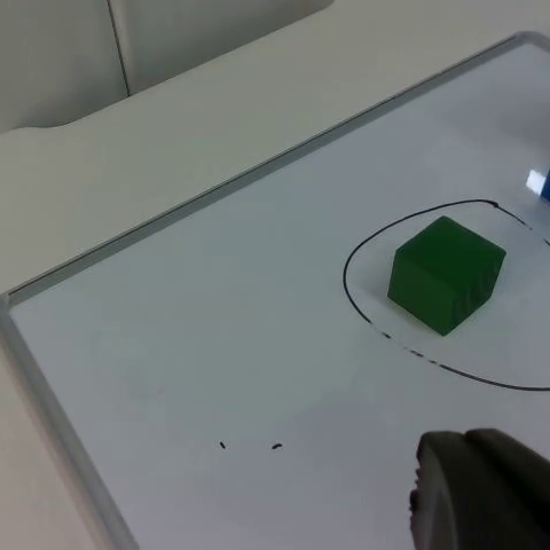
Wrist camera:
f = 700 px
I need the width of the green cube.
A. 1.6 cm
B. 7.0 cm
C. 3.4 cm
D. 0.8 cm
B
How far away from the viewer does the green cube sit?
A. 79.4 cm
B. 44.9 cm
B
